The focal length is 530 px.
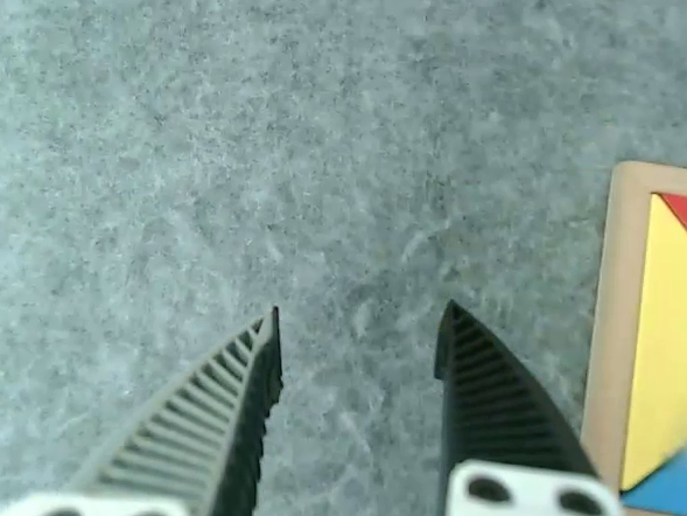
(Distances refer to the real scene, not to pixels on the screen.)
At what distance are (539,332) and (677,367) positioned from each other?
4.2cm

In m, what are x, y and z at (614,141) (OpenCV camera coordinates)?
(0.093, -0.040, 0.186)

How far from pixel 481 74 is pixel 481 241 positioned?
5.9 centimetres

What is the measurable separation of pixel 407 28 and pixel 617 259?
105 millimetres

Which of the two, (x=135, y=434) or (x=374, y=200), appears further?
(x=374, y=200)

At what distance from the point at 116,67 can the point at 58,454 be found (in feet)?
0.43

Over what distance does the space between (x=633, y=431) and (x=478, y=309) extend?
0.06m

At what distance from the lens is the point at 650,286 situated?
0.17 meters

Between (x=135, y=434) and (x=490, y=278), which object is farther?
(x=490, y=278)

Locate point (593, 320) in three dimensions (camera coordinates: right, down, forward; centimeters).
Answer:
(8.2, 2.1, 17.9)

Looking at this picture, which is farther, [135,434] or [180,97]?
[180,97]

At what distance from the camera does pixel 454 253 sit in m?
0.18

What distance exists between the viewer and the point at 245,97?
184 millimetres

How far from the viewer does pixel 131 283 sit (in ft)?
0.56

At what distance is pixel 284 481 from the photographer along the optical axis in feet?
0.55

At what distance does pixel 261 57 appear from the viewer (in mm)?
186

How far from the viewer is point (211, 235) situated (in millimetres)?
176

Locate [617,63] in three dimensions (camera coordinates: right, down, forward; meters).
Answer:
(0.095, -0.068, 0.189)

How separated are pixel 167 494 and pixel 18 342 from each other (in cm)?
12.1

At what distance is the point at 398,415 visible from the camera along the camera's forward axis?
0.17 meters

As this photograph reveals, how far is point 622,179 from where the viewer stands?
0.590 ft
